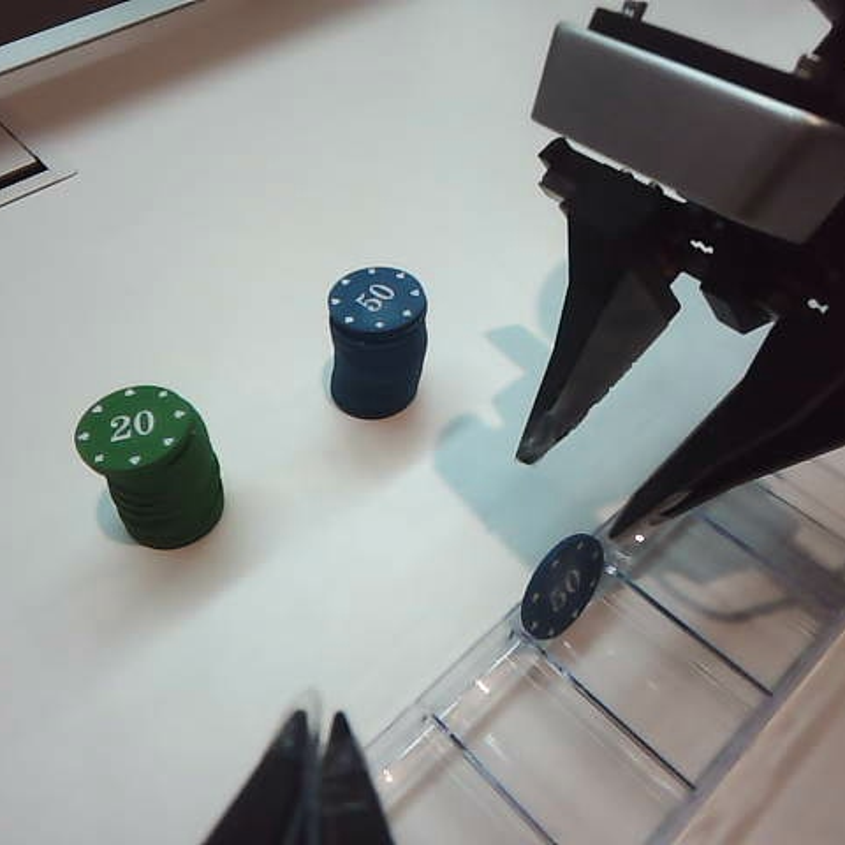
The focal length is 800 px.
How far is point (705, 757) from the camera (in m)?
0.242
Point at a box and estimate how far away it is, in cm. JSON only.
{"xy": [696, 706], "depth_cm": 25.3}
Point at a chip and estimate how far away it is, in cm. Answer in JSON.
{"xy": [564, 587], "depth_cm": 25.7}
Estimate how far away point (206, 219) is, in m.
0.435
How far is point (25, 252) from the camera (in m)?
0.421
